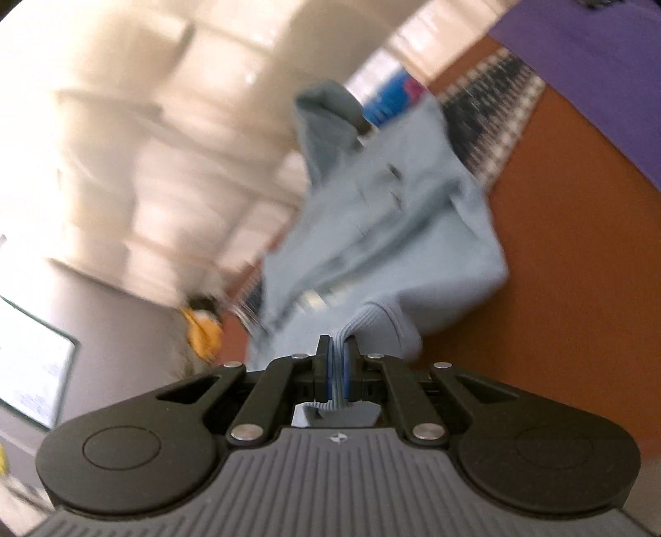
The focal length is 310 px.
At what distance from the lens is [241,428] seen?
58mm

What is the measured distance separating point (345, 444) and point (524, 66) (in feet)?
1.583

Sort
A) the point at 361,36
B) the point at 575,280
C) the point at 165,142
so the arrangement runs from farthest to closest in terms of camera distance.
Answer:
the point at 165,142 > the point at 361,36 > the point at 575,280

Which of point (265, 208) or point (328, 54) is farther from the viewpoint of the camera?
point (265, 208)

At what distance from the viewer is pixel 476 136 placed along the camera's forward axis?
1.109ft

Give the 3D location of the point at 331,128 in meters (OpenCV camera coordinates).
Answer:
(-0.011, -0.315, 0.591)

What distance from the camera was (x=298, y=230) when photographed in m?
0.658

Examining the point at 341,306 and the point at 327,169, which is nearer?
the point at 341,306

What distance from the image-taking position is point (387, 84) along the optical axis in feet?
1.708

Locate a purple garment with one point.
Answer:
(598,74)

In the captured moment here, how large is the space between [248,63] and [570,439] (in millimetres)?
712

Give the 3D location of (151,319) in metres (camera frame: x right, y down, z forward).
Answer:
(-0.923, 0.203, 1.329)

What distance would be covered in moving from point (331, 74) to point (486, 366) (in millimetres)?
595

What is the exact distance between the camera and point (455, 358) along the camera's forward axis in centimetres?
26.1

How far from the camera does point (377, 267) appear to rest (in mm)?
375

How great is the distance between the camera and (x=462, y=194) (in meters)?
0.301

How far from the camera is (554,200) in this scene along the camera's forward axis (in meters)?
0.223

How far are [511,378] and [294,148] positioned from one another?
0.670 m
